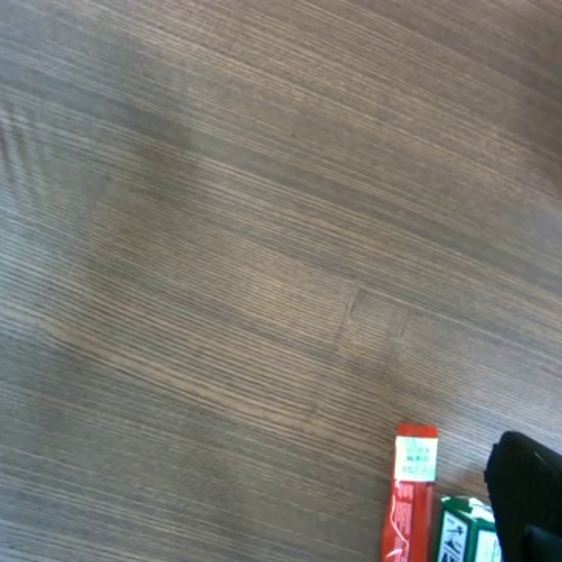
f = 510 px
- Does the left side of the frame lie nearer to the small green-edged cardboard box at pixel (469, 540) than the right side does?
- No
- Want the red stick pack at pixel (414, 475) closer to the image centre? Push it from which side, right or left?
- Right
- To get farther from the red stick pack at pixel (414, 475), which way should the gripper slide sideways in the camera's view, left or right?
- Left
